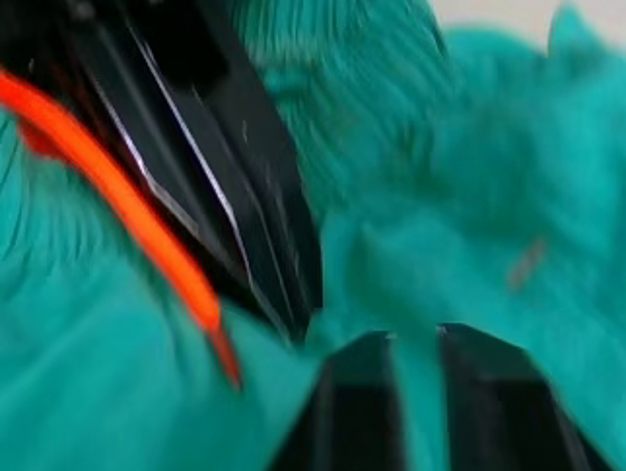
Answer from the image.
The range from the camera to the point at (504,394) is 0.075 m.
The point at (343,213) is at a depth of 0.156 m.
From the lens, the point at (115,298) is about 0.138 m away.
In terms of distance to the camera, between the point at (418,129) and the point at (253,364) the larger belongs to the point at (418,129).
